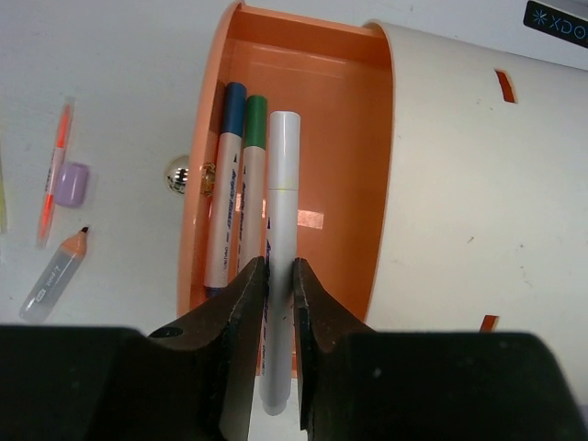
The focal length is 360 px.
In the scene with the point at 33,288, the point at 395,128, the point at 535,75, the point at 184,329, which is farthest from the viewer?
the point at 33,288

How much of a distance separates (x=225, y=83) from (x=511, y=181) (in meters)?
0.147

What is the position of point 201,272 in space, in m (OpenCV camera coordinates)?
(-0.047, 0.023, 0.182)

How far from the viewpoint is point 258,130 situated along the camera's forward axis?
204 millimetres

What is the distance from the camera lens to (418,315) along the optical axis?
0.149 m

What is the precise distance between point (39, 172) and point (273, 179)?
0.325 meters

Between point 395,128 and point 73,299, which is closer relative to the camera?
point 395,128

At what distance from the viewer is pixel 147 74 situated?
14.92 inches

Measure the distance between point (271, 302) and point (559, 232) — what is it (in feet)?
0.417

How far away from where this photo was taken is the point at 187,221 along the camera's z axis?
141 mm

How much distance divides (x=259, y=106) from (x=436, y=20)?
1.110 feet

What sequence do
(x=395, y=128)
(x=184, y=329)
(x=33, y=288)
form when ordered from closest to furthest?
(x=184, y=329) → (x=395, y=128) → (x=33, y=288)

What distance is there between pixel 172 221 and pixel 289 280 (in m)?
0.260

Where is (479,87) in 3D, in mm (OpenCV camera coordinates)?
(83, -62, 161)

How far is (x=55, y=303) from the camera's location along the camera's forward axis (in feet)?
1.173

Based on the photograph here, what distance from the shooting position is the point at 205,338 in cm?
6.8

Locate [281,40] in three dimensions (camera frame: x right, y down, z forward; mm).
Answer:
(-7, -108, 208)

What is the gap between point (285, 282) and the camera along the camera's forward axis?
149 millimetres

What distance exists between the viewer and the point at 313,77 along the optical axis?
0.712ft

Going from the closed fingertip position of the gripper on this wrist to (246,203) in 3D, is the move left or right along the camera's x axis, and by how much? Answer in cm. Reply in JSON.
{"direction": "left", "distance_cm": 2.0}

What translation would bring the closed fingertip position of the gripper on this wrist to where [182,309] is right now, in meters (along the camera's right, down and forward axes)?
(-0.041, 0.018, 0.002)

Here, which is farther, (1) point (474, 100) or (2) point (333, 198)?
(2) point (333, 198)

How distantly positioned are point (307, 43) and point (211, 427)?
0.669ft

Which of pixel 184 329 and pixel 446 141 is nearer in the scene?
pixel 184 329

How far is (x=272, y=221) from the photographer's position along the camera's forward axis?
0.151 metres

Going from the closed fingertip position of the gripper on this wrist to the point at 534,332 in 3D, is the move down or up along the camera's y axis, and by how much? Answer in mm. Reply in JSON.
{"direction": "down", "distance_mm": 31}

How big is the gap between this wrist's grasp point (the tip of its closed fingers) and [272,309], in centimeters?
1.8
